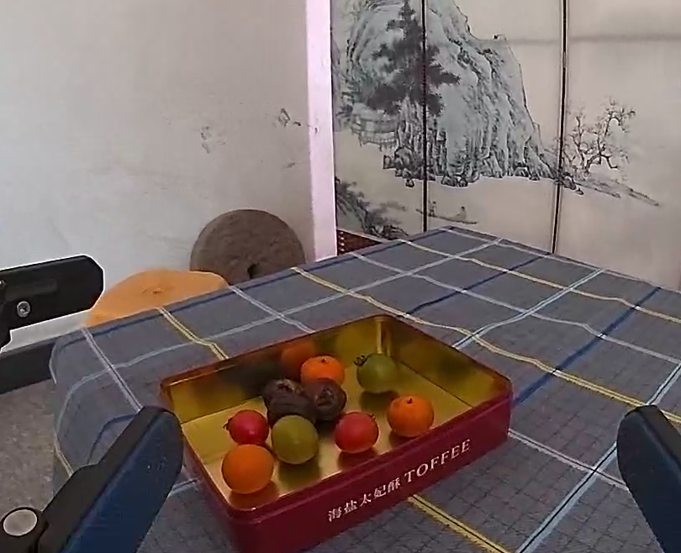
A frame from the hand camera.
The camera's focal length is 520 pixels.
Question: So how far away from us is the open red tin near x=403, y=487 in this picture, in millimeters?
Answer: around 327 millimeters

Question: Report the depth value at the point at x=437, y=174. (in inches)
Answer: around 64.6 inches

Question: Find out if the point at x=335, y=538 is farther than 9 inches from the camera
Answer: yep

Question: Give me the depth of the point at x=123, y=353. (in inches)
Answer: around 21.4 inches

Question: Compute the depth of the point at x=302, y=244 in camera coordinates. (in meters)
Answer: around 2.169 meters

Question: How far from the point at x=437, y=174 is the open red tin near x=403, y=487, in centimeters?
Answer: around 142.3 centimeters

